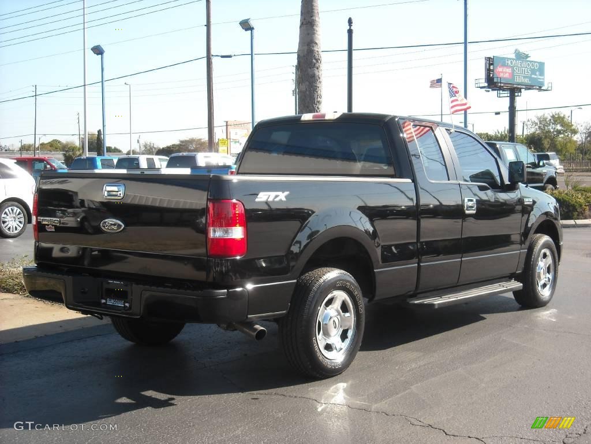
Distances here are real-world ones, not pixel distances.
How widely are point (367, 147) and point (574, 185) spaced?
15251 mm

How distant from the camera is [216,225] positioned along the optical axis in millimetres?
4008

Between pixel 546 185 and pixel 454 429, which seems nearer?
pixel 454 429

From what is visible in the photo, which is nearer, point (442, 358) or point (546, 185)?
point (442, 358)

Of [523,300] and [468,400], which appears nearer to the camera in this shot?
[468,400]

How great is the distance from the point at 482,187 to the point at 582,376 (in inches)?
81.7

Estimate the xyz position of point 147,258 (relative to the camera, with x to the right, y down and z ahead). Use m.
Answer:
(-0.99, 0.24, 4.27)

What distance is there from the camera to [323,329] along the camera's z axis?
15.4 ft

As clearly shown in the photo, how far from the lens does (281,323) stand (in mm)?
4500

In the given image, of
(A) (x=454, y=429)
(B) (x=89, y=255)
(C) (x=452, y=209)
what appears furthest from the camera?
(C) (x=452, y=209)

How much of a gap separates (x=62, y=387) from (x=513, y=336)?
3.96 metres

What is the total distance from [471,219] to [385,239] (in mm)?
1282

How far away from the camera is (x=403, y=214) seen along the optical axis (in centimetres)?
526

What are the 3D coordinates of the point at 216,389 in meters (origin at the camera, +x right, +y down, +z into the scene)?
(-0.56, 1.19, 4.55)

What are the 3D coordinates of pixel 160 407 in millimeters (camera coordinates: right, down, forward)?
(-887, 1218, 4203)

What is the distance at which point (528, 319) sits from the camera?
662 centimetres

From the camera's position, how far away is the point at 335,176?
568cm

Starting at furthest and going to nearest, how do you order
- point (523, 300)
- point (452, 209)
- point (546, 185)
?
point (546, 185), point (523, 300), point (452, 209)

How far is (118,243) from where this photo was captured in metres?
4.41

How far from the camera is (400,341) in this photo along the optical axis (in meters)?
5.83

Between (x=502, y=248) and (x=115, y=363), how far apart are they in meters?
3.86

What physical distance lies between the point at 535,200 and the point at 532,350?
2.11 meters

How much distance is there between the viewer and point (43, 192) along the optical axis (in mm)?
4926
